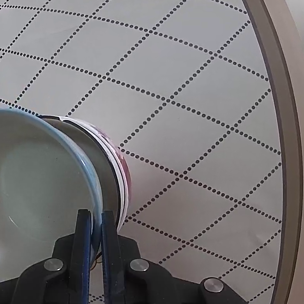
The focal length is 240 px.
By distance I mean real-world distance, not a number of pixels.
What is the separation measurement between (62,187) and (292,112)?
0.215m

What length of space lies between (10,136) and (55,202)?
0.189ft

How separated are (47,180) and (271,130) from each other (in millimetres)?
198

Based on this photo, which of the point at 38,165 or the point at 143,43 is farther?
the point at 143,43

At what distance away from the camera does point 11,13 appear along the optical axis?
214 mm

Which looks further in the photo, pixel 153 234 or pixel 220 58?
pixel 153 234

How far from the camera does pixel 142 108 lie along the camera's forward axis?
0.215 meters

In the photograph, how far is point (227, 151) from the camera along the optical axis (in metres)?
0.212

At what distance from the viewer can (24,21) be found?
0.214m

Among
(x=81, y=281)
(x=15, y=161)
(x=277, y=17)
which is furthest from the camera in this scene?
(x=277, y=17)

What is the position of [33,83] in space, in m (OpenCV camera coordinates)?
(-0.120, -0.073, 0.221)

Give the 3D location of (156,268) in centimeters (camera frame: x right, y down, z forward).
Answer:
(0.3, 4.1, 7.9)

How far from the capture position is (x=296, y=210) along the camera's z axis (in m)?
0.210

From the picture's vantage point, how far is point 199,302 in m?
0.068

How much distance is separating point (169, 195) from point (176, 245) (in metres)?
0.053

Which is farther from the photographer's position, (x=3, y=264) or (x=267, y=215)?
(x=267, y=215)

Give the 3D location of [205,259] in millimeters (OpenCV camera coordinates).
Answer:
(59, 106, 223)

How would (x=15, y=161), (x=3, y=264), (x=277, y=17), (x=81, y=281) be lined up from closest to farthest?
(x=81, y=281)
(x=3, y=264)
(x=15, y=161)
(x=277, y=17)

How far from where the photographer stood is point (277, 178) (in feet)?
0.687

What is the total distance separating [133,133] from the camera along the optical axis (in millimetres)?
218

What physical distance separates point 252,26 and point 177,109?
0.116 m

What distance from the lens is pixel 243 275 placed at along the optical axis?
0.726 ft

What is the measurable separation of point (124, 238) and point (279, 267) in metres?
0.216
